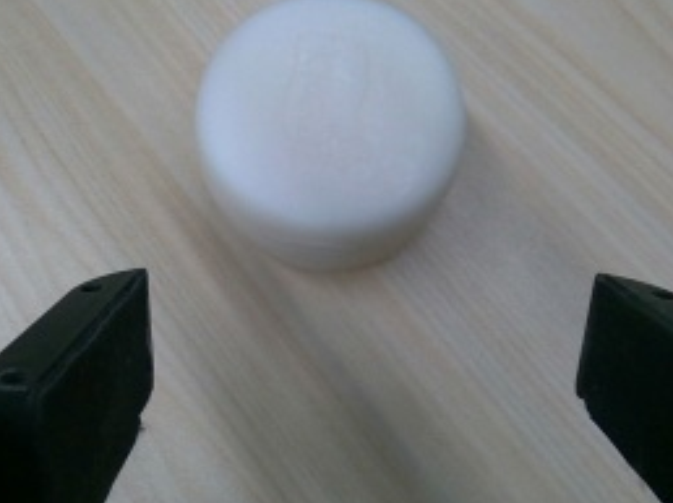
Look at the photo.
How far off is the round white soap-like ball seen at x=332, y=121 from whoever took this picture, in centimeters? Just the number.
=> 12.8
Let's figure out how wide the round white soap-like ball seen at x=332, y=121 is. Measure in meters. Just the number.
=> 0.064
